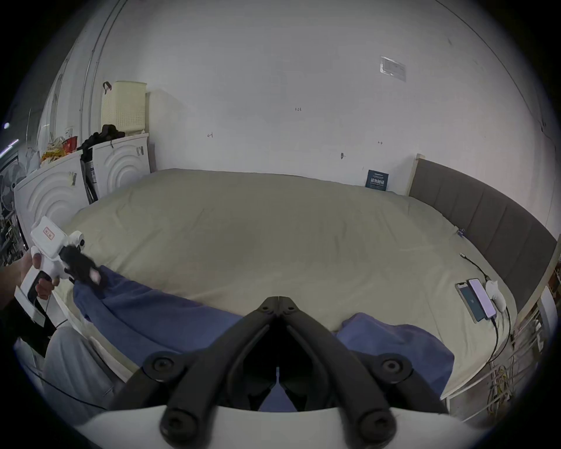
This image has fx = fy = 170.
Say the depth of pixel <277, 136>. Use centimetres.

104.3 centimetres

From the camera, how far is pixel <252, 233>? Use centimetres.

43.1 centimetres

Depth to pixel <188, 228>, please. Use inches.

16.6 inches

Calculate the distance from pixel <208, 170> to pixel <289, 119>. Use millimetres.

728 millimetres

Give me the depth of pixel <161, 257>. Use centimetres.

31.4 centimetres

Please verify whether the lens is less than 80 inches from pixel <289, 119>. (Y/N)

Y

